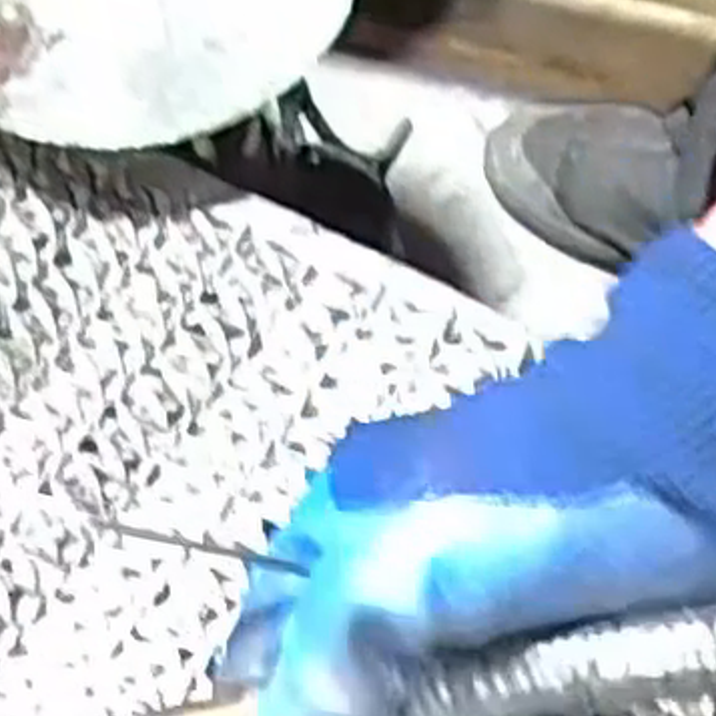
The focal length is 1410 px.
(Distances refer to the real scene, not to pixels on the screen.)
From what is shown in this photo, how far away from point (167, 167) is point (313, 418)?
0.121 metres

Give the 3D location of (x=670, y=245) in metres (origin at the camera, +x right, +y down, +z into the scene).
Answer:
(0.061, -0.022, 0.275)

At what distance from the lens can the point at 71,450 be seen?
49.4 centimetres

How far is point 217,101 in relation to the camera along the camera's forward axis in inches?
20.36

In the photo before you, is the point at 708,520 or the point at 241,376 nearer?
the point at 708,520

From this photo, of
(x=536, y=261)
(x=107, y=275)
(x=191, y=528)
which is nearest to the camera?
(x=191, y=528)

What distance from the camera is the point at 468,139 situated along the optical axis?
0.840 m

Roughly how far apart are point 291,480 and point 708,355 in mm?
236

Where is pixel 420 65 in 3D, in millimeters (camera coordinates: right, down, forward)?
(36, -170, 829)

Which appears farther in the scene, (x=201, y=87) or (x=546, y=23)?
(x=546, y=23)

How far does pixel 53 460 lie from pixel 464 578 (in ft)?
0.838

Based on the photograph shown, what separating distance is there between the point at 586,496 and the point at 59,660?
0.240m

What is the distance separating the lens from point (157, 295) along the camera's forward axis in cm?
52.5

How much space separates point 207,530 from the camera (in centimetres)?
47.3

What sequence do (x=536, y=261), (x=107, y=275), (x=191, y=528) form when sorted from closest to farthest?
(x=191, y=528)
(x=107, y=275)
(x=536, y=261)

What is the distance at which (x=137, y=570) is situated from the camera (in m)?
0.465

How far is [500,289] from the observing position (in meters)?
0.763

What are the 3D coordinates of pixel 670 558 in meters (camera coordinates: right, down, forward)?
(0.062, 0.039, 0.274)

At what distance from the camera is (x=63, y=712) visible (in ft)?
1.451

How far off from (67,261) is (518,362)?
174 mm

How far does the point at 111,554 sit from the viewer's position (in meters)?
0.470

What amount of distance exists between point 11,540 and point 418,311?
0.526 feet

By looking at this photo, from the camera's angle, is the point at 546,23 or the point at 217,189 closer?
the point at 217,189
